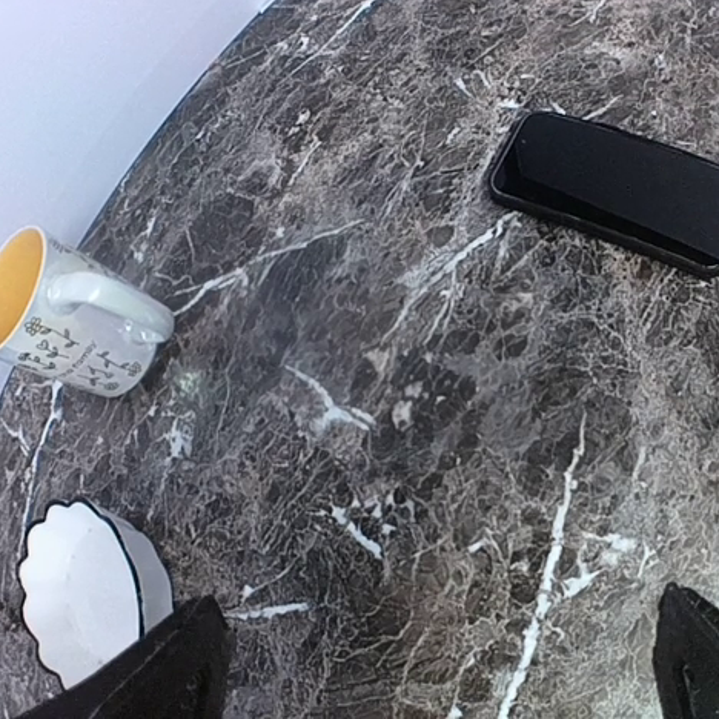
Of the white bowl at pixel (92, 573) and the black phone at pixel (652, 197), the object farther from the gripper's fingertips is the white bowl.
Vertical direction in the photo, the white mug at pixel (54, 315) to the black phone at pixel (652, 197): up.
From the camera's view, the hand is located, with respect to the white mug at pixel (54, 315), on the right.
